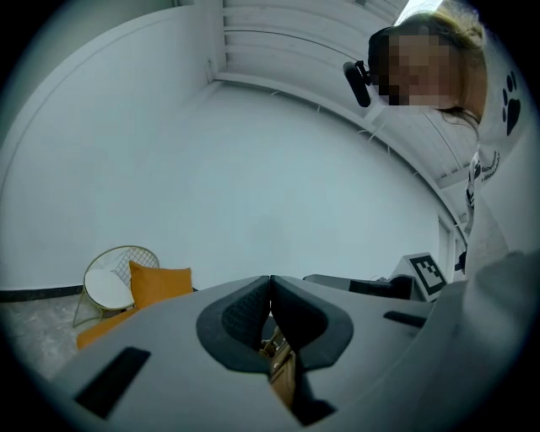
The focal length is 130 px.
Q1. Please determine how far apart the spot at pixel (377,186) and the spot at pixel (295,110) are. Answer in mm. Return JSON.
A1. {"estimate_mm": 1289}

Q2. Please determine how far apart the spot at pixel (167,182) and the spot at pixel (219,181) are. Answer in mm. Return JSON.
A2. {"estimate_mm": 448}

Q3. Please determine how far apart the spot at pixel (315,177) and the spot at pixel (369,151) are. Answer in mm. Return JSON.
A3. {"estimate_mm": 986}

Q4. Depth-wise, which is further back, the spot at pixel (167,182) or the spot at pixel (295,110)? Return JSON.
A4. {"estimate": "spot at pixel (295,110)"}

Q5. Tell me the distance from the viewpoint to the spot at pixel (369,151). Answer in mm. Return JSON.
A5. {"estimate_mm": 1265}

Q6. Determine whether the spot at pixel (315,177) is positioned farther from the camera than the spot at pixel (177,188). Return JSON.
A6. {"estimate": true}

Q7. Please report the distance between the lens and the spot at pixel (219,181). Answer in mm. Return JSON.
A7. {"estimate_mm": 940}

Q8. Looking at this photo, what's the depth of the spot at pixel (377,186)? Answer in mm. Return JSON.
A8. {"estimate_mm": 1154}

